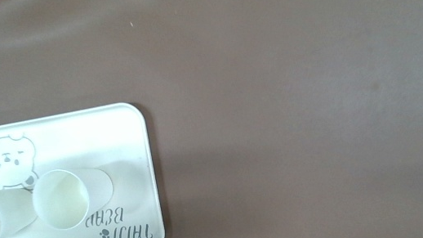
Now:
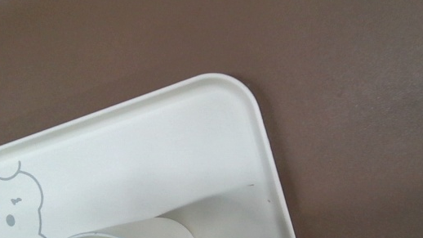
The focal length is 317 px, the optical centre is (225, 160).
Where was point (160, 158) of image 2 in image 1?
[98, 139]
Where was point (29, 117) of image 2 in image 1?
[31, 108]
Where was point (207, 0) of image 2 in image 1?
[127, 63]
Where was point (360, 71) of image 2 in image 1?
[194, 110]
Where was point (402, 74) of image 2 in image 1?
[212, 114]
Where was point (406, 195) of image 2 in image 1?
[208, 170]
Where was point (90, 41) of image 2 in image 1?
[66, 73]
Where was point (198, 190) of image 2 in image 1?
[115, 157]
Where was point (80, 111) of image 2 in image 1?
[59, 109]
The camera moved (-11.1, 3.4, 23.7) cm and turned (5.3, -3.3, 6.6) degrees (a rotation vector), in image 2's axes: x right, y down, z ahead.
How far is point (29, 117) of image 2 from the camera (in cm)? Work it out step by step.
Same point in image 1: (31, 108)
Lens distortion: small
With the camera's turn undone = (31, 108) rotated by (-5.3, 3.3, -6.6) degrees = (54, 160)
Disparity in y = 160 - 117 = 43 px
Pixels from centre = 160 - 160 = 0 px
Depth = (focal length * move down - pixels from centre * move ahead) / disparity = (317 * 3.4 - 0 * 23.7) / 43 = (1077.8 - 0) / 43 = 1077.8 / 43 = 25.1 cm
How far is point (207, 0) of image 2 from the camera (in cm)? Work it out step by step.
Same point in image 1: (127, 63)
Lens distortion: small
With the camera's turn undone = (127, 63) rotated by (-5.3, 3.3, -6.6) degrees = (140, 106)
Disparity in y = 106 - 0 = 106 px
Pixels from centre = 106 - 160 = -54 px
Depth = (focal length * move down - pixels from centre * move ahead) / disparity = (317 * 3.4 - (-54) * 23.7) / 106 = (1077.8 - (-1279.8)) / 106 = 2357.6 / 106 = 22.2 cm
